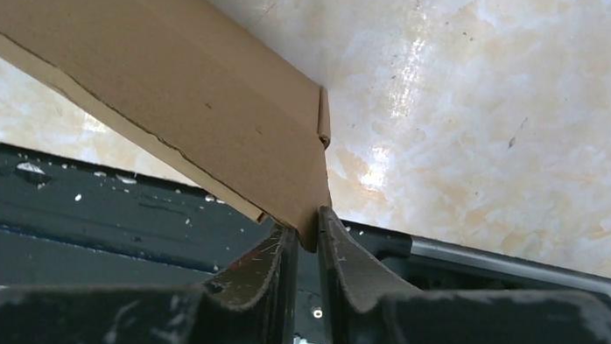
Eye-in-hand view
If I wanted my jaws lined up with the brown cardboard box at 82,13, how far would I slide sideways? Round it.
Answer: Approximately 8 cm left.
The brown cardboard box at 82,13 is how far from the camera? Round it.
Answer: Roughly 14 cm.
